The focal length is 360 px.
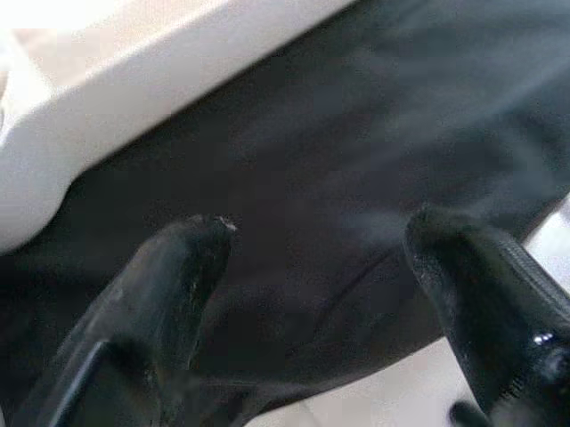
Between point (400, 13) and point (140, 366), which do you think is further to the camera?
point (400, 13)

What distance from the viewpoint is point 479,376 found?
6.9 cm

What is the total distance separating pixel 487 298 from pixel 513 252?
1.0 cm

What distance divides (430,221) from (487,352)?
0.032 metres

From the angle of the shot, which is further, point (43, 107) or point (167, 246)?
point (43, 107)

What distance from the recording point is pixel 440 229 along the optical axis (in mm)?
82

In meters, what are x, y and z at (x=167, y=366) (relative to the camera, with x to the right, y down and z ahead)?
(-0.021, 0.027, 0.064)

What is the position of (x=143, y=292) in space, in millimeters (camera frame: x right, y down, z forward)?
(-25, 14, 63)

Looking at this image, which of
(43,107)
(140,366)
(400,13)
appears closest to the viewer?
(140,366)

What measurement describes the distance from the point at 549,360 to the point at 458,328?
2.1cm

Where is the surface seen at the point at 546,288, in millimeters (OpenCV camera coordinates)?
(43, 13, 61)

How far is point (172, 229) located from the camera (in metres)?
0.080

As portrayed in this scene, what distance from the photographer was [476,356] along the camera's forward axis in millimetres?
69

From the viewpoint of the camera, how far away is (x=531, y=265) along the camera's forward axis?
6.5 cm

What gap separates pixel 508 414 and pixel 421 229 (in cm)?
4.2

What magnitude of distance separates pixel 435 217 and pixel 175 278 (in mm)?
60

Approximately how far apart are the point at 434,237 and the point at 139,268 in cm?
6.4

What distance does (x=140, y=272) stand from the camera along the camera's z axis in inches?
2.59

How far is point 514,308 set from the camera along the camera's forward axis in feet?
0.199

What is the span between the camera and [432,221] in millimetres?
87

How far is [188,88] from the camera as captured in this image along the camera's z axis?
0.176m

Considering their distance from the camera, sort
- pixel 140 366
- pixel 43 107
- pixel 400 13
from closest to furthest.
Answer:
pixel 140 366, pixel 43 107, pixel 400 13

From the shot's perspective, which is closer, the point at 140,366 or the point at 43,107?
the point at 140,366
